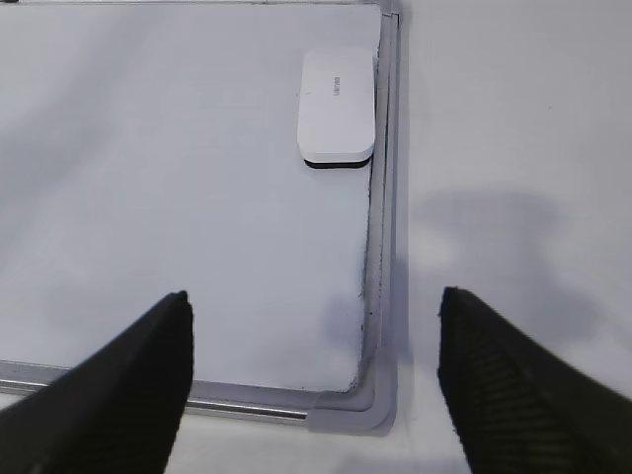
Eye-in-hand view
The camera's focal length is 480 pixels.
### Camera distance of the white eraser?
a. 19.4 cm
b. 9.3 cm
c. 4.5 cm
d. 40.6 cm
d

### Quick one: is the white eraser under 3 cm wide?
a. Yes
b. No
b

